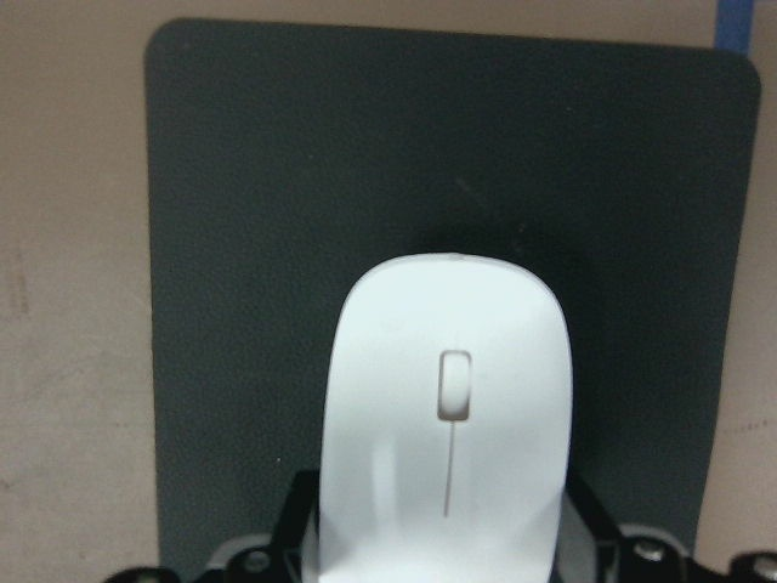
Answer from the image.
### As the gripper's camera sees it, which way, up or down, to aim at the mouse?
Up.

### Give me the range from the camera to the mouse. No need to be exact.
129 millimeters.

